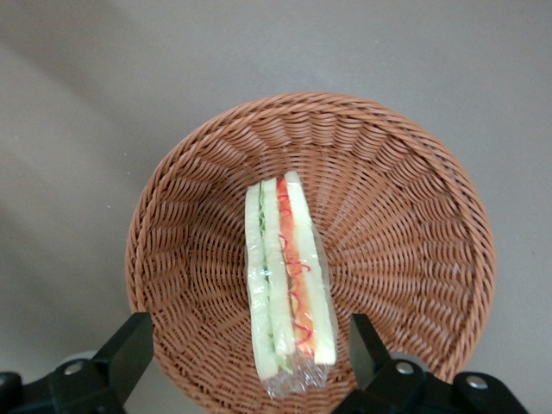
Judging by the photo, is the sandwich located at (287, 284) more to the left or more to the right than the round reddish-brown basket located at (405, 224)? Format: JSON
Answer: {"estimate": "left"}
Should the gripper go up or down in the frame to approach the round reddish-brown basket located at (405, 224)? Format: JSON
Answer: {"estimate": "up"}
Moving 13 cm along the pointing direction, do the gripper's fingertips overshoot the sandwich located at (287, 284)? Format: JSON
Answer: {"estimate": true}
